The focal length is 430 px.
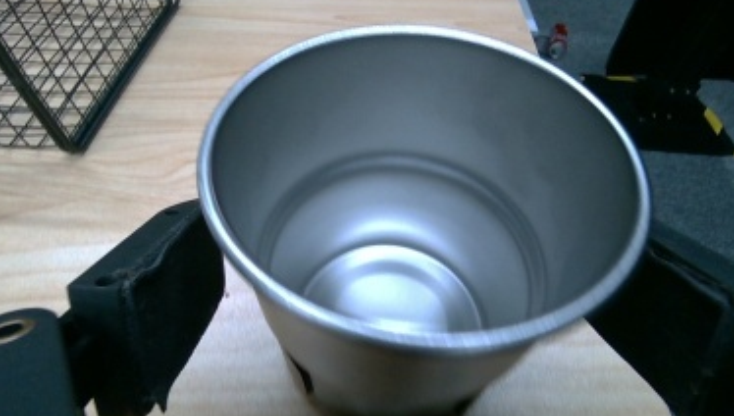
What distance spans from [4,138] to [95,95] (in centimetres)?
4.4

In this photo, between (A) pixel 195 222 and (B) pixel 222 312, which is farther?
(B) pixel 222 312

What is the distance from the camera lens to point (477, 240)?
111 mm

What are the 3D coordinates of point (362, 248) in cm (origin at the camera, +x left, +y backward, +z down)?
(0.1, -12.4, 1.2)

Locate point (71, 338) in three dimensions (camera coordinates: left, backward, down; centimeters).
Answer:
(4.3, -6.1, 1.9)

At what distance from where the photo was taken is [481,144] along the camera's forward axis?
10.9cm

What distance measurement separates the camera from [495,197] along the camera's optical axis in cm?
11.1

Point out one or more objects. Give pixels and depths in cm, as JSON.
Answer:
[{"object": "steel cup", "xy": [417, 236], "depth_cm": 12.1}]

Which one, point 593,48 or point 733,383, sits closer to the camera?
point 733,383

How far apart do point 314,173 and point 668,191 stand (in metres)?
1.175

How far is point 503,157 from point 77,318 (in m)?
0.094

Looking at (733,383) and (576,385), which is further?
(576,385)

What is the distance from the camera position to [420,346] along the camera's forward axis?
0.050 meters

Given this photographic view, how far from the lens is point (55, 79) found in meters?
0.210

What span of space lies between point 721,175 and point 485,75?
128.2cm

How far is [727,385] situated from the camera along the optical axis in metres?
0.062

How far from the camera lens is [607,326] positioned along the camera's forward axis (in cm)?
8.3

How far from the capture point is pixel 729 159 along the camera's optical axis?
109.2 cm
